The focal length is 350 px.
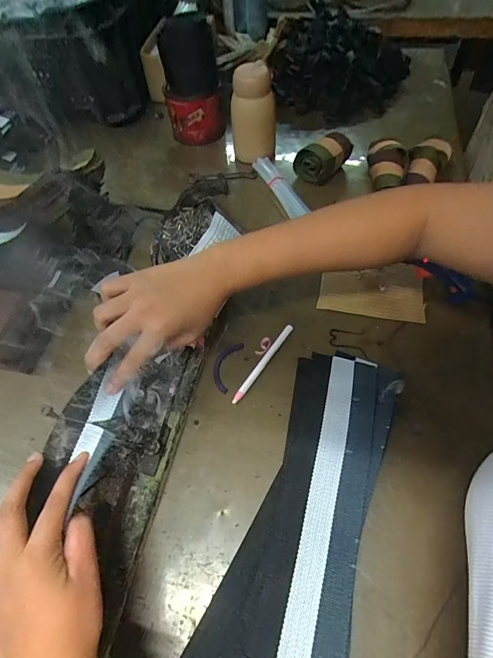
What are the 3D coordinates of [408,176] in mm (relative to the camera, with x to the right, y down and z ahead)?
(249, -233, 536)

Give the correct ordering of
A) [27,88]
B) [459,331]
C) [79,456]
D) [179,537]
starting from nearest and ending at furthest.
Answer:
1. [79,456]
2. [179,537]
3. [459,331]
4. [27,88]

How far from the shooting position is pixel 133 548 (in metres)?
0.321

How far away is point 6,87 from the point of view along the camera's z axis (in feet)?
2.163

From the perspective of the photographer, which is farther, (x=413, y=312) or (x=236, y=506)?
(x=413, y=312)

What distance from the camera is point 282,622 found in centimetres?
28.9

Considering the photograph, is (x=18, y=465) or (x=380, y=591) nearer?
(x=380, y=591)

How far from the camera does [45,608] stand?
222mm

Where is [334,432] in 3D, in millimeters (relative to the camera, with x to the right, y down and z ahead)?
(89, 105, 355)

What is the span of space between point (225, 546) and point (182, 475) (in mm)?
79

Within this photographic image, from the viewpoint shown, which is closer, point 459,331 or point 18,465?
point 18,465

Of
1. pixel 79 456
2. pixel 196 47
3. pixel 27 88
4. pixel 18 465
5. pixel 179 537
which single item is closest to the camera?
pixel 79 456

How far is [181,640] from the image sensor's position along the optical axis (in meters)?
0.296

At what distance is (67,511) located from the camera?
0.870ft

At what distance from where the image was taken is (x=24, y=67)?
660 millimetres

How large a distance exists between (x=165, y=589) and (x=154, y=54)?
0.817 meters

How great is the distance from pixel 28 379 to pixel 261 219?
415mm

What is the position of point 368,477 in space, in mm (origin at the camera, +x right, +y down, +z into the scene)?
(117, 141, 334)

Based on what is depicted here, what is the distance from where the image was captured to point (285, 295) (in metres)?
0.466

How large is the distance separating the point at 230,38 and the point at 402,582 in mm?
1080

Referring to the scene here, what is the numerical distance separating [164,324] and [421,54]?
3.040 feet

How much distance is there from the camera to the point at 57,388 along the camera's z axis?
16.43 inches

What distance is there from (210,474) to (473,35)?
0.997 m
